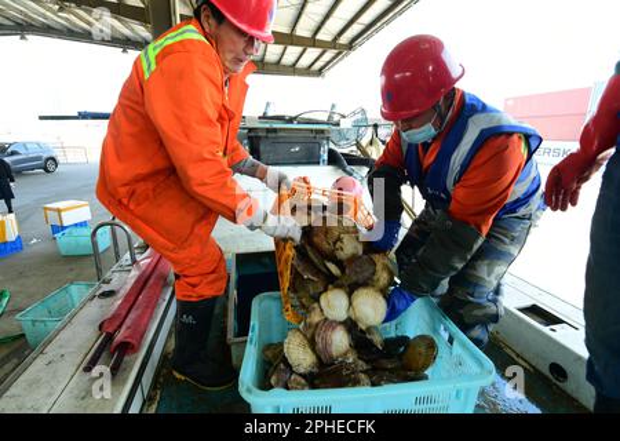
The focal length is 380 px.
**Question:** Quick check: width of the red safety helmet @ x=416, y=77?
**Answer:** 19.2 cm or so.

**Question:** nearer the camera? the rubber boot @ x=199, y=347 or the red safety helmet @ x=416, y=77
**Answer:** The red safety helmet is closest.

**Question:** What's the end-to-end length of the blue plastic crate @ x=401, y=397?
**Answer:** I'd guess 58.8 cm.

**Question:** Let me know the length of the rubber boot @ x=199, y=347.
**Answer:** That's around 31.3 cm.

